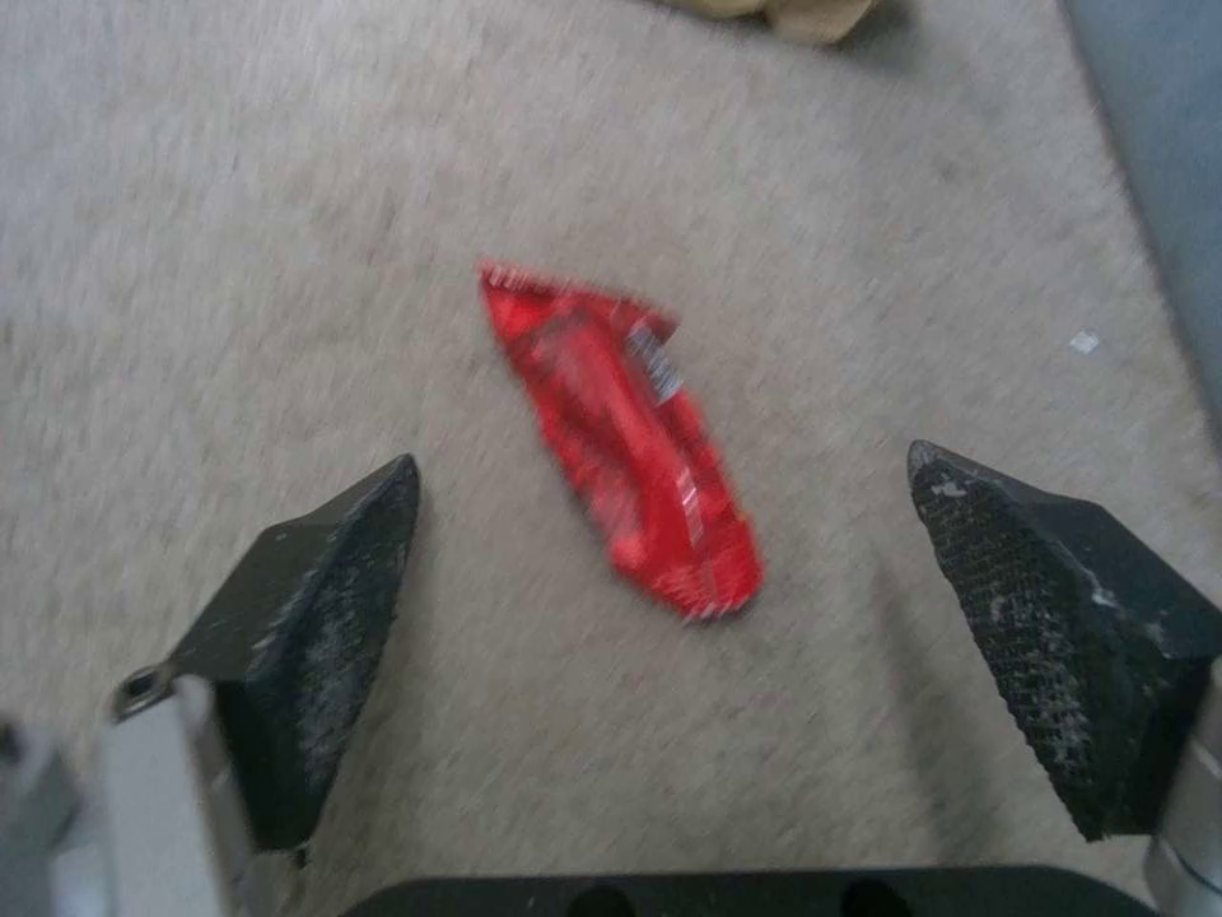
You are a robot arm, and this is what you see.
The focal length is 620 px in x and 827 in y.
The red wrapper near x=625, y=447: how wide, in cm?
Best guess: 3.2 cm.
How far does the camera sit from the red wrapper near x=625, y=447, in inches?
Estimated at 5.2 in.
